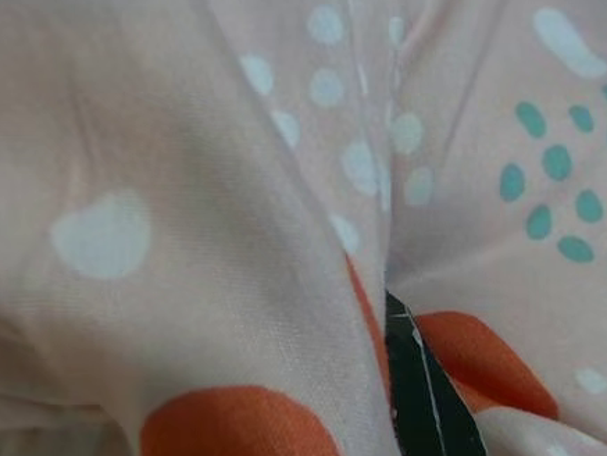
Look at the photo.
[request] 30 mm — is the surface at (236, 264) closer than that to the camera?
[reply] Nope
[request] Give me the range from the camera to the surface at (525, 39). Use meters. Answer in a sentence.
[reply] The surface at (525, 39) is at a depth of 0.110 m.
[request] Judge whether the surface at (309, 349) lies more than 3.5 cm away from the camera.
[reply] Yep
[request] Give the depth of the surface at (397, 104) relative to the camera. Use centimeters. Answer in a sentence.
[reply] The surface at (397, 104) appears at a camera distance of 9.6 cm.
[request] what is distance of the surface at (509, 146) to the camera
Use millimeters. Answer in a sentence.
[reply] The camera sees the surface at (509, 146) at a depth of 104 mm.
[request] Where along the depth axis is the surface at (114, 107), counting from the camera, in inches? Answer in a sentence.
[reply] The depth of the surface at (114, 107) is 2.4 in.
